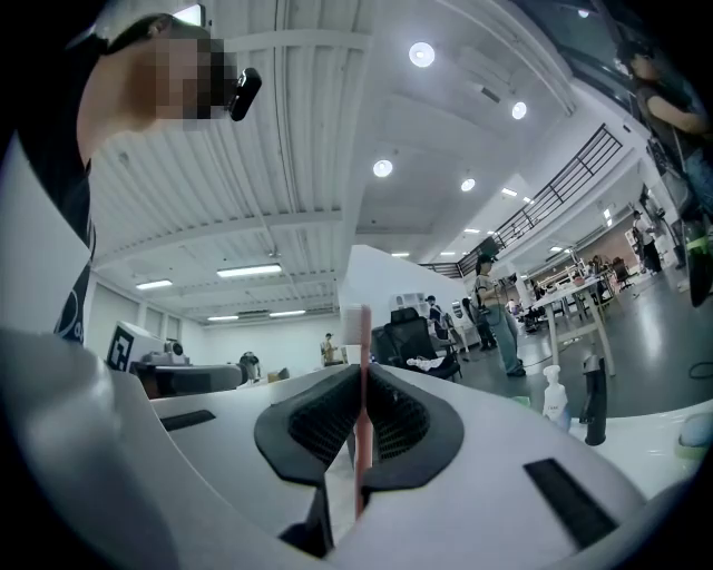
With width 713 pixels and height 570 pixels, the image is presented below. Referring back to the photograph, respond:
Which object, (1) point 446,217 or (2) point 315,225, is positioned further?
(1) point 446,217

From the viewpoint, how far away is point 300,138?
47.76 inches

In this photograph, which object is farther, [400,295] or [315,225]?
[400,295]

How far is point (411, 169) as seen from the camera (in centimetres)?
473.2

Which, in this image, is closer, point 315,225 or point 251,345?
point 315,225

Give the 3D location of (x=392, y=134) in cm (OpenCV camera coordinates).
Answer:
(78.5, -402.0, 360.8)

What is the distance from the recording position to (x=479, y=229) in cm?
735.2

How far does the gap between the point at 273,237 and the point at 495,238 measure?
723.4 cm

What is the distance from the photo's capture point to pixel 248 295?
4165mm

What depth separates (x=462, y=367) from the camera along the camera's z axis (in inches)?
103.80

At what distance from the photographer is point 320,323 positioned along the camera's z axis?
5.68 metres

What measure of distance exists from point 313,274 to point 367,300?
1.36 metres

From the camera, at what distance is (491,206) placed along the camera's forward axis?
588.1cm

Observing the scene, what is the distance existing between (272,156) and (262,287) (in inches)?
118.12

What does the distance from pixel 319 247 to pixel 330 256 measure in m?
0.37

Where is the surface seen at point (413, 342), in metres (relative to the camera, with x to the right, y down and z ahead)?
(0.549, 0.641, 1.736)

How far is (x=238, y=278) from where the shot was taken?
10.808 feet

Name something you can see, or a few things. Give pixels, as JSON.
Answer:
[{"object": "pink toothbrush", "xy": [364, 334]}]
